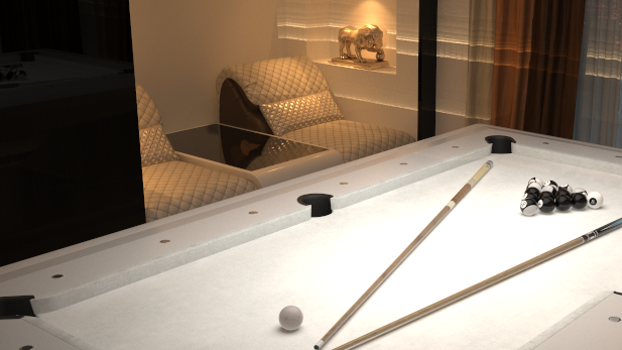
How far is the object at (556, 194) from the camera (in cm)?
298.6
